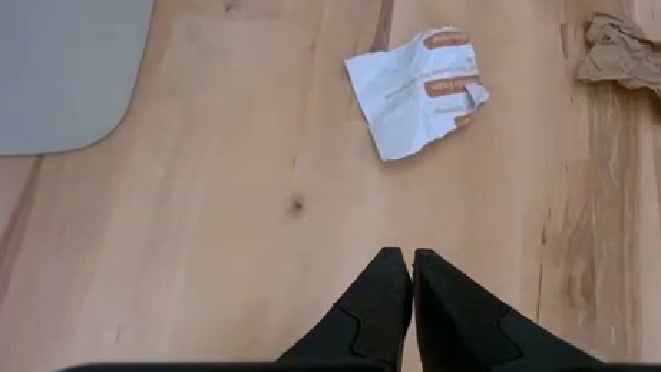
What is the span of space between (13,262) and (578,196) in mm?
306

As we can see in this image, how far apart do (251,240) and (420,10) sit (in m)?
0.18

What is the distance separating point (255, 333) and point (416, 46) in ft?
0.61

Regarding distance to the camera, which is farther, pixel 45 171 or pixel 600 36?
pixel 600 36

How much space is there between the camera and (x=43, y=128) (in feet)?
0.86

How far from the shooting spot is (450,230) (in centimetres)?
25.5

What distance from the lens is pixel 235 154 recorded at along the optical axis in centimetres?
26.4

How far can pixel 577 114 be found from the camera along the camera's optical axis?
28.5 cm

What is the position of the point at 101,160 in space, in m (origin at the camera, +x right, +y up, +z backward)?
(-0.122, 0.014, -0.258)

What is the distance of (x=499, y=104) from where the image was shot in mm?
284

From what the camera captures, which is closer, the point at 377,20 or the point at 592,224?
the point at 592,224

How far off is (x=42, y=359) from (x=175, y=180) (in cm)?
10.3

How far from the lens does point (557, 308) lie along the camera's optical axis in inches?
9.58

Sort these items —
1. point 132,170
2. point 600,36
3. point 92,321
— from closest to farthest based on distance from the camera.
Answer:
point 92,321
point 132,170
point 600,36

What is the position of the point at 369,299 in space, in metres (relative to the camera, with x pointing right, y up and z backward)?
(0.007, -0.019, -0.078)

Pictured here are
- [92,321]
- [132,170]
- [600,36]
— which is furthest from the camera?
[600,36]

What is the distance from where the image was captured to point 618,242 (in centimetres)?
25.8

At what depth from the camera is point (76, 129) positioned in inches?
10.31

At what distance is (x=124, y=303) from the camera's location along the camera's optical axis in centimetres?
23.5

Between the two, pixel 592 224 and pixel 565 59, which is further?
pixel 565 59

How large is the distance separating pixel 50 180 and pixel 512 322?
254mm

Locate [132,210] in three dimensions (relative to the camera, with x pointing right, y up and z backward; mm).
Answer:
(-102, -13, -250)

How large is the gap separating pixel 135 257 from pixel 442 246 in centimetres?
16.0
